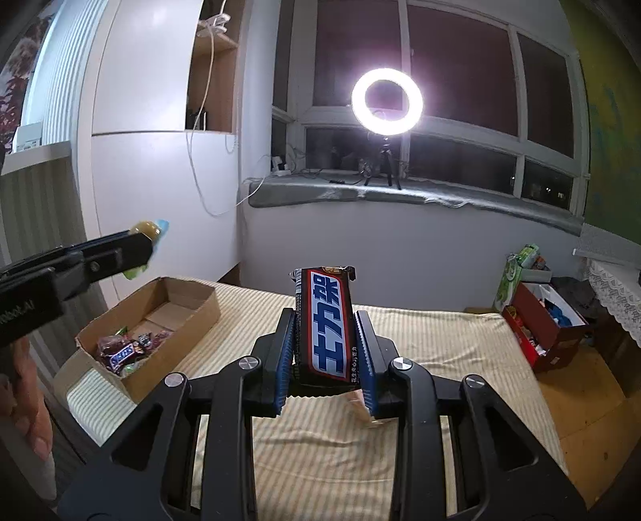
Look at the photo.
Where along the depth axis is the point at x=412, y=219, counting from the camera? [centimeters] Close to 80.1 cm.
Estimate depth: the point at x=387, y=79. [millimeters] I'd estimate 702 mm.
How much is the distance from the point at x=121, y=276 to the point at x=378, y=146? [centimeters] I'd say 146.4 cm.
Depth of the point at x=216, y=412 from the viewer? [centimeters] 5.1 cm from the camera.
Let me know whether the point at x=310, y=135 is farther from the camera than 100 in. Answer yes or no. No.
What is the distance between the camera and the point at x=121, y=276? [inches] The depth is 16.1 in.
